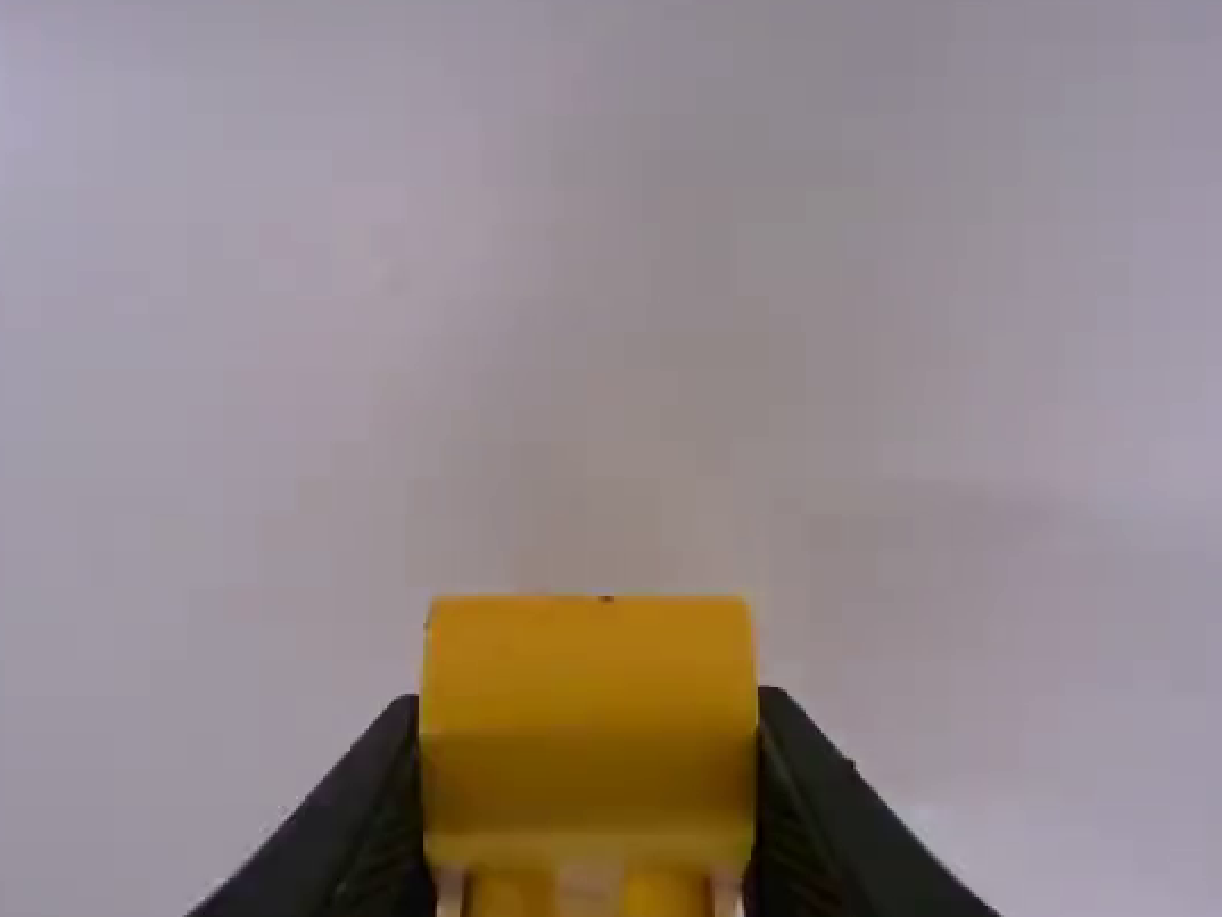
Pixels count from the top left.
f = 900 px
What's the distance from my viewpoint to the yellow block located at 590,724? 8.3 cm
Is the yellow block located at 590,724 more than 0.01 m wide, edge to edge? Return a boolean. true
